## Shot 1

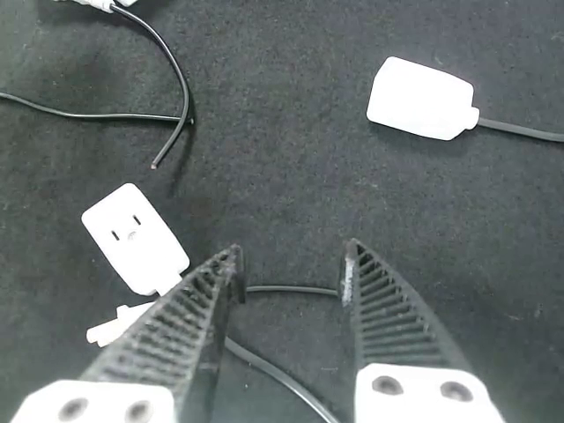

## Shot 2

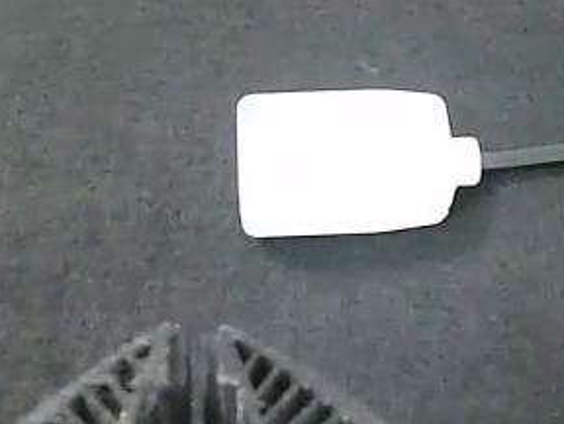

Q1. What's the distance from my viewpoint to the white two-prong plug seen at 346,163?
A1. The camera is 19.7 cm from the white two-prong plug seen at 346,163.

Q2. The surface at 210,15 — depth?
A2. Depth: 25.2 cm.

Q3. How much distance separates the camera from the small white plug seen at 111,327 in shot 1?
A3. It's about 18.4 cm away.

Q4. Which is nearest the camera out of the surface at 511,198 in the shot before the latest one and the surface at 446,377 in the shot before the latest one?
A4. Going with the surface at 446,377 in the shot before the latest one.

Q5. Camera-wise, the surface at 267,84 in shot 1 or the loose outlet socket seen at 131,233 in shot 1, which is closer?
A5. The loose outlet socket seen at 131,233 in shot 1 is in front.

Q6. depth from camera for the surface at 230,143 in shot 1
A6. 21.9 cm.

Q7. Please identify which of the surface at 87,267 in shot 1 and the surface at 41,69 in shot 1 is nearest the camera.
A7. The surface at 87,267 in shot 1 is nearer.

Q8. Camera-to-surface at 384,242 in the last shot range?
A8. The camera is 20.8 cm from the surface at 384,242 in the last shot.

